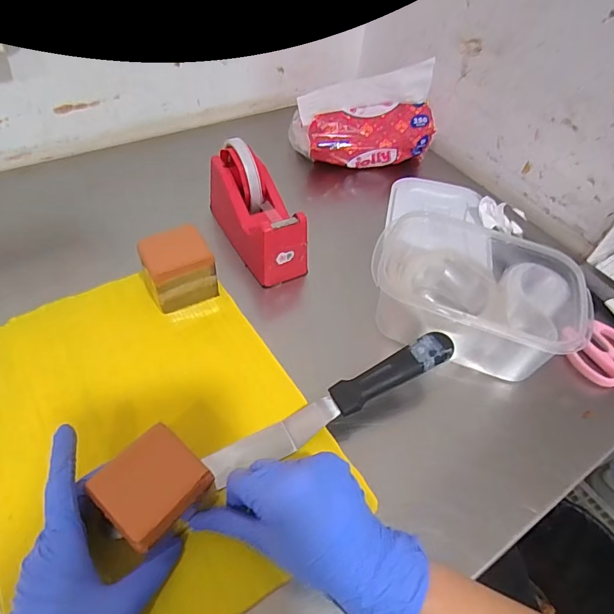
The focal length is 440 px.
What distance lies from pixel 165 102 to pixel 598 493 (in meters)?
1.041

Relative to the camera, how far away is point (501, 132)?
23.60 inches

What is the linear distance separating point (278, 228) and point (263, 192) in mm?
68

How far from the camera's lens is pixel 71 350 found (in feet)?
1.325

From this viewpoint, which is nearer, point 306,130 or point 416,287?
point 416,287

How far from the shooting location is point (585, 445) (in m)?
0.426

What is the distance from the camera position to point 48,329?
0.414m

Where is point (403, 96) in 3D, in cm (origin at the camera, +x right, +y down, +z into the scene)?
(13.1, -28.6, 59.5)

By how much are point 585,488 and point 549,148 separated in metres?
0.681

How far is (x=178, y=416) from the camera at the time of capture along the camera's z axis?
0.375m

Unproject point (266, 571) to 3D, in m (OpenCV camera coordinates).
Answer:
(-0.028, 0.185, 0.305)

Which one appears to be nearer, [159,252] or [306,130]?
[159,252]

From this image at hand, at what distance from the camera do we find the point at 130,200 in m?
0.712

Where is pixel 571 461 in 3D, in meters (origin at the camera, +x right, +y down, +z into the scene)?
(0.256, 0.149, 0.421)

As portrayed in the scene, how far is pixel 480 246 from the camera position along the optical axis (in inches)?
21.53

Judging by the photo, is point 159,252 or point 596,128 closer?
point 159,252

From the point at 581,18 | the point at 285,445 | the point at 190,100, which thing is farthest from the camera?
the point at 190,100

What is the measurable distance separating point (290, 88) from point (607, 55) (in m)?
0.449

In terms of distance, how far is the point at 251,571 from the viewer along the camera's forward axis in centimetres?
30.6

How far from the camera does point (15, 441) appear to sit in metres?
0.347

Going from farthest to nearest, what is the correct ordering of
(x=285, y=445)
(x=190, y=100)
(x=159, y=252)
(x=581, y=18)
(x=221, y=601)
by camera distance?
(x=190, y=100)
(x=581, y=18)
(x=159, y=252)
(x=285, y=445)
(x=221, y=601)

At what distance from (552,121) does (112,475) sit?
1.978 ft

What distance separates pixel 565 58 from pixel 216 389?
533 mm
